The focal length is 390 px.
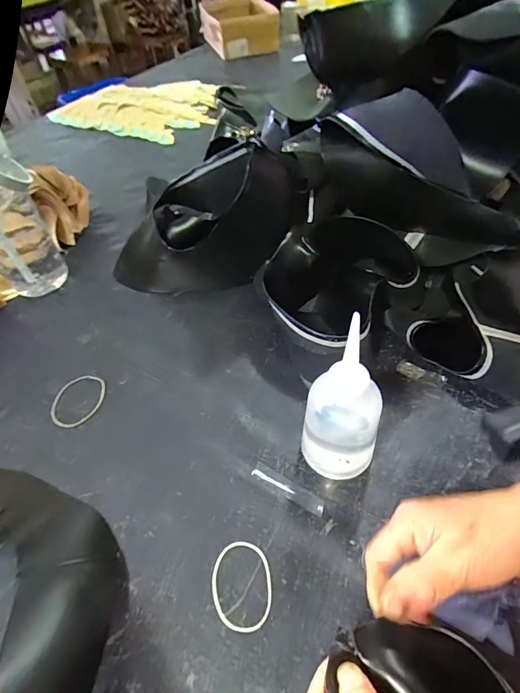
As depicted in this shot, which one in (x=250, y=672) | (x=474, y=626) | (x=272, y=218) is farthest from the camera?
(x=272, y=218)

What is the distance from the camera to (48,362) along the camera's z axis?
457mm

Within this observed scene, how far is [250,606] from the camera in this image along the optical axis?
0.292 metres

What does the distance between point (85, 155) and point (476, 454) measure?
2.664ft

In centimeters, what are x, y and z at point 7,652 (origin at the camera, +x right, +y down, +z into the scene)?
(-15.0, 18.2, 23.1)

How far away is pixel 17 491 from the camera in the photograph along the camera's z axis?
35.6 centimetres

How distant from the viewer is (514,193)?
1.392 feet

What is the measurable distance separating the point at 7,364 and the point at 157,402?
20.0 cm

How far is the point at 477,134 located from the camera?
1.471 ft

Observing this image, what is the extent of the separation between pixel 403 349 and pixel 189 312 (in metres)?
0.259

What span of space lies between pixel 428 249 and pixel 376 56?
0.203 meters

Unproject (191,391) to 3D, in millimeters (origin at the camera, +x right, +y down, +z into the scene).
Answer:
(-73, 48, 417)

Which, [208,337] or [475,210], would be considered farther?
[208,337]

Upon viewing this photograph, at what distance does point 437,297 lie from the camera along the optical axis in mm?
436

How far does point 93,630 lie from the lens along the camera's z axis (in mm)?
270

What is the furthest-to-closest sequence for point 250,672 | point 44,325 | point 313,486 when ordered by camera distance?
point 44,325 > point 313,486 > point 250,672

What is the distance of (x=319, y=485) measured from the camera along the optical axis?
0.349 metres

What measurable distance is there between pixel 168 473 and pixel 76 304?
10.92 inches

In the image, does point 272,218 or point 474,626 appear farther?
point 272,218

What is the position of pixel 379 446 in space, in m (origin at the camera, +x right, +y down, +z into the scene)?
(0.113, 0.094, 0.367)

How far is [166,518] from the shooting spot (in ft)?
1.111

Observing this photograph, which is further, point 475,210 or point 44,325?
point 44,325
